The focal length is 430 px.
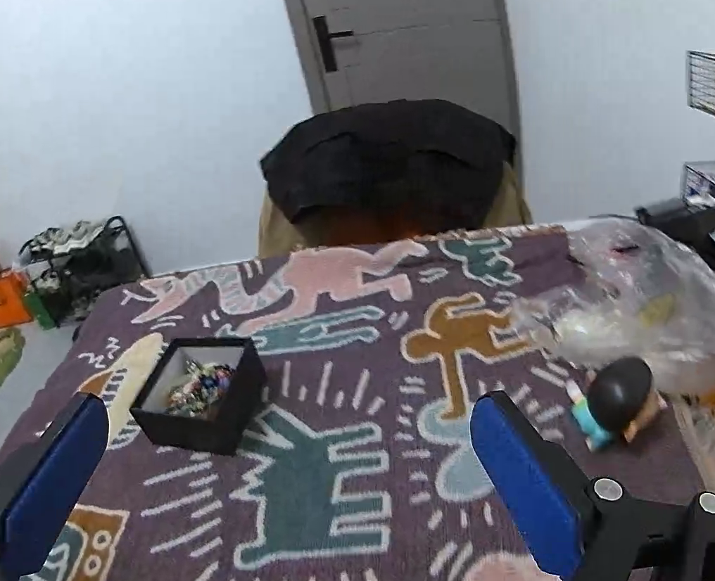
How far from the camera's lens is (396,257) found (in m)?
0.63

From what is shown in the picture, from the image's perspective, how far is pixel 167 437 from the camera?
0.40 m

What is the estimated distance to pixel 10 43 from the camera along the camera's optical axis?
4.339ft

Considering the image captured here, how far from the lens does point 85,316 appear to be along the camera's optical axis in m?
1.98

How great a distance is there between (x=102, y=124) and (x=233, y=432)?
185.3cm

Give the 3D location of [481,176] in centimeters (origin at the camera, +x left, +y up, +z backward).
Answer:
(-23.3, 20.6, -75.9)

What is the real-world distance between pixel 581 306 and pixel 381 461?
27.4 cm

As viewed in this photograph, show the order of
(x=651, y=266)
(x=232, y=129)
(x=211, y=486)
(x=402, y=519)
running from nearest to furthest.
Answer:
(x=402, y=519) → (x=211, y=486) → (x=651, y=266) → (x=232, y=129)

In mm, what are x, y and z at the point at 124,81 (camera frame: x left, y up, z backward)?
(993, 927, -1542)

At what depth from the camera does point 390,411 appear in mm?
421

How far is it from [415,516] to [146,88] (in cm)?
190.2

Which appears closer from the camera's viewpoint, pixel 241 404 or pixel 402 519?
pixel 402 519

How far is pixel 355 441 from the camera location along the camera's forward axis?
39.6 cm

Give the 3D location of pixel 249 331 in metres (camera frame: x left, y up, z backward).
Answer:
(0.142, -0.055, -0.561)

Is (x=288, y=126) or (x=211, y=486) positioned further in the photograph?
(x=288, y=126)

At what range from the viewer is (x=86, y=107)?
1582mm

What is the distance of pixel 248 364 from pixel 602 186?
119.6 centimetres

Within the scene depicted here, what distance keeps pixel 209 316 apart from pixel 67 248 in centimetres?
162.5

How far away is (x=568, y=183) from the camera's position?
1399 mm

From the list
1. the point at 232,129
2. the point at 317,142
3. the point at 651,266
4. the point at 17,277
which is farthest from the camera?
the point at 17,277

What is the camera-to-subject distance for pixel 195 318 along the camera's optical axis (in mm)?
607

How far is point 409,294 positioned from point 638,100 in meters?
0.85

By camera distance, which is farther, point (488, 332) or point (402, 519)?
point (488, 332)
